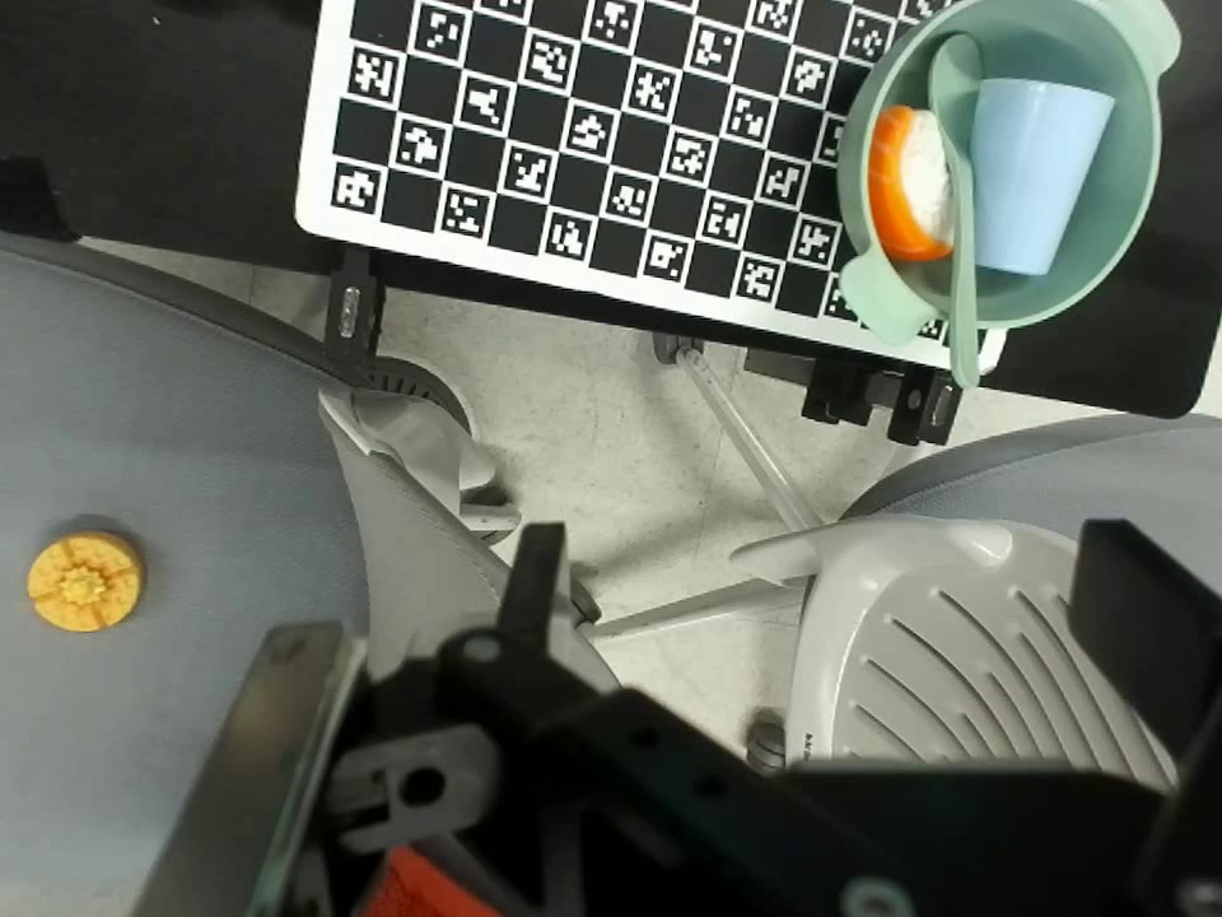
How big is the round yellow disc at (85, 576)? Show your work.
Physical size ~ 7.3 cm
Opposite edges: (85, 533), (85, 631)
Size in pixels = 631 - 533 = 98 px
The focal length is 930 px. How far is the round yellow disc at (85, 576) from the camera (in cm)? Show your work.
Distance = focal length * physical size / size in pixels = 930 * 7.3 / 98 = 69.3 cm
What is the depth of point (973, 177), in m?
0.41
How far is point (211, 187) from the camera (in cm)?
44.7
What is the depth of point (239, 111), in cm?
44.2
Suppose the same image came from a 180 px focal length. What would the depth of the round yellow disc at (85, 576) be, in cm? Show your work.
Distance = focal length * physical size / size in pixels = 180 * 7.3 / 98 = 13.4 cm
